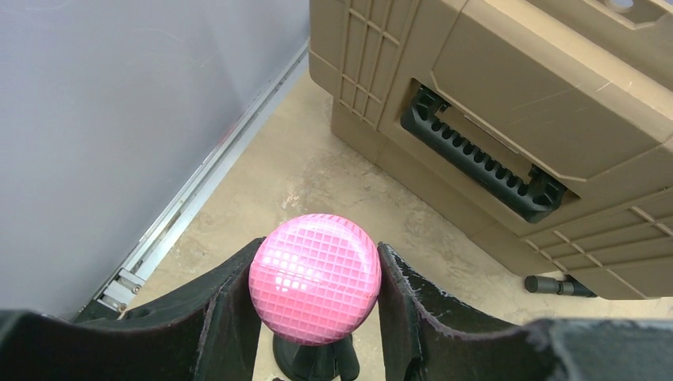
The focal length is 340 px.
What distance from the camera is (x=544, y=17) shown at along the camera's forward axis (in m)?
0.207

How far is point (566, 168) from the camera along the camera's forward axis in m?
0.254

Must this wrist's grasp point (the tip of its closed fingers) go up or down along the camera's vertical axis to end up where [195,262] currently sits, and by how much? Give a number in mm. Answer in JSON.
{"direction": "down", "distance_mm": 76}

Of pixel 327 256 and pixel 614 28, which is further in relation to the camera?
pixel 614 28

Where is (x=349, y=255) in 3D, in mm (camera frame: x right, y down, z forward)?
(2, 18, 99)

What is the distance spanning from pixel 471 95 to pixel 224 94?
432mm

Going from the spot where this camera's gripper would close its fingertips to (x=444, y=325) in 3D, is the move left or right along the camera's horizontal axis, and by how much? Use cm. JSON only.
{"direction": "right", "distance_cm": 2.8}

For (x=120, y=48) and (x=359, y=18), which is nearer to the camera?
(x=359, y=18)

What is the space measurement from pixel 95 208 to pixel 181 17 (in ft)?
0.849

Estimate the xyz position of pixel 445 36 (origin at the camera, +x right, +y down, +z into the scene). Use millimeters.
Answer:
(72, -109, 236)

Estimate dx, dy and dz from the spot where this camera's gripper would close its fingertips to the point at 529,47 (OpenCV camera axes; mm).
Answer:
(124, -114, 59)

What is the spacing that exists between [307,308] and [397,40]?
0.234 m

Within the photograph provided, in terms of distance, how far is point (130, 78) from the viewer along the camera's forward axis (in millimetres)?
381

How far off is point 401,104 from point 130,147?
1.129 feet

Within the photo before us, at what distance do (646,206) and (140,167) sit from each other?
541 mm

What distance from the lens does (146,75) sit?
400mm

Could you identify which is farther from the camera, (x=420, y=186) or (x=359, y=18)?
(x=420, y=186)

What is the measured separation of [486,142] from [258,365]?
395 millimetres

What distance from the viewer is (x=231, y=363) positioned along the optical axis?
9.2cm

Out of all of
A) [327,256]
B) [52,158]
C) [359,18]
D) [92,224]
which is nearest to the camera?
[327,256]

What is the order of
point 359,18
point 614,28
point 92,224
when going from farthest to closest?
point 92,224
point 359,18
point 614,28

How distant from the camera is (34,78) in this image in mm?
293

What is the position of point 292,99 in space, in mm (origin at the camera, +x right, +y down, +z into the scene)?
(-92, -174, 633)

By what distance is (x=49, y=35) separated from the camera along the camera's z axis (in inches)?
11.33

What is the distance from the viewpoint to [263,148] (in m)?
0.585

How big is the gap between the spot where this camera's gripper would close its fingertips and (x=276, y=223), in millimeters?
401

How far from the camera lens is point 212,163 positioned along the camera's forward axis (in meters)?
0.583
